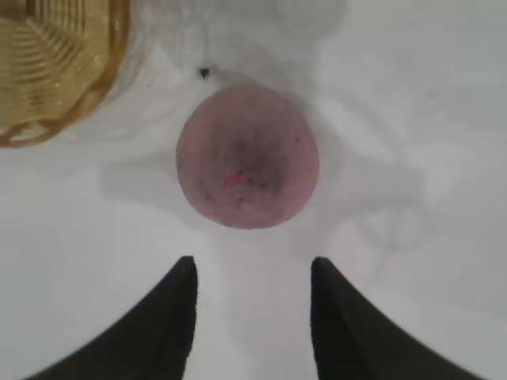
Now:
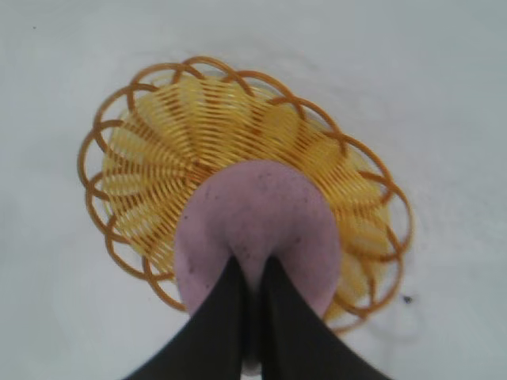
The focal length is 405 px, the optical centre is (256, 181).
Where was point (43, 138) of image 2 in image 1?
out of view
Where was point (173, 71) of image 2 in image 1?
out of view
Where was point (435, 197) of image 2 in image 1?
out of view
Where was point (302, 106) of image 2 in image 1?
out of view
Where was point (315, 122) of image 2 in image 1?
out of view
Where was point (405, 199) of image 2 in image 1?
out of view
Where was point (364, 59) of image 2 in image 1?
out of view
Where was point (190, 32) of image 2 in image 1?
out of view
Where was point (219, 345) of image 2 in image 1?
on the gripper
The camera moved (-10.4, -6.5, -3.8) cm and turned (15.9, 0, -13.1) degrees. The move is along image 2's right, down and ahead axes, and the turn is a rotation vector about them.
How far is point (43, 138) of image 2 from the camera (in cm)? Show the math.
Match in image 1: out of view, so can't triangulate
Estimated depth ≈ 25.3 cm
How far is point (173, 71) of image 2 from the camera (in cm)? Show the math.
Match in image 1: out of view, so can't triangulate
Estimated depth ≈ 23.3 cm
